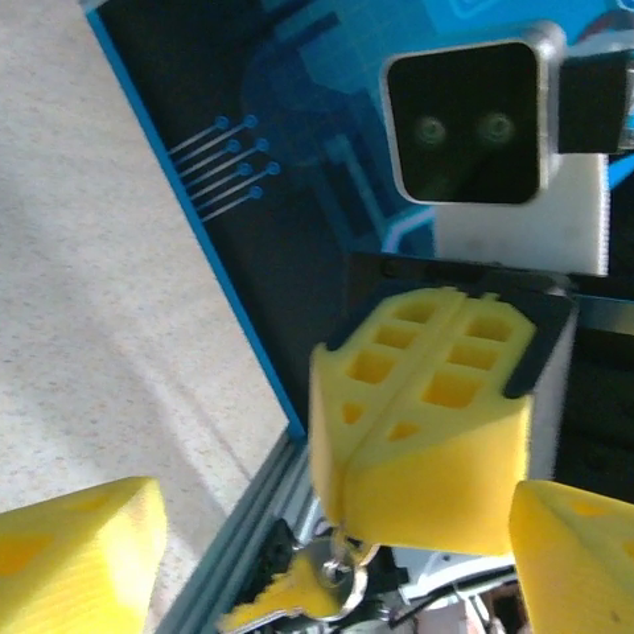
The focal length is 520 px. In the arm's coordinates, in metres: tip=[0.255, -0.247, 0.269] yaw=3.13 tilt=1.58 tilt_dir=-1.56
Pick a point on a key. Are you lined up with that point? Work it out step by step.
Key: pixel (330, 584)
Spot straight below the gripper: (335, 505)
Error right in the picture ≈ 0.013 m
Error up in the picture ≈ -0.005 m
Picture right, in the arm's axes = (cos(yaw), sin(yaw)) = (cos(3.13), sin(3.13)) = (-1.000, 0.012)
Picture up, in the arm's axes = (-sin(yaw), cos(yaw)) = (-0.012, -1.000)
Move = error right * picture right + error up * picture up = 0.013 * (-1.000, 0.012) + (-0.005) * (-0.012, -1.000) = (-0.013, 0.005) m
Target = tip + move = (0.255, -0.247) + (-0.013, 0.005) = (0.242, -0.242) m
Length of the move = sqrt((-0.013)^2 + 0.005^2) = 0.014 m
Lined up (within 0.02 m)? 0.014 < 0.02, so yes
